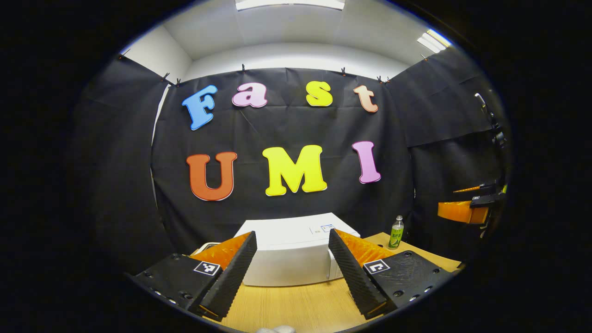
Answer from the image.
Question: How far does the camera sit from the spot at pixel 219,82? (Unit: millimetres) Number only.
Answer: 778

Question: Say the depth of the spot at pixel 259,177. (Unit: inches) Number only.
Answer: 29.3

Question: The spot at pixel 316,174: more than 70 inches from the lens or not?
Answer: no

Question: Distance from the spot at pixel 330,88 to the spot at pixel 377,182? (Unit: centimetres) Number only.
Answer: 80.5

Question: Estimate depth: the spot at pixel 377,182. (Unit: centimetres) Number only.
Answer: 81.2

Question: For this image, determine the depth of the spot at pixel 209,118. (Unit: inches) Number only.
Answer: 28.7

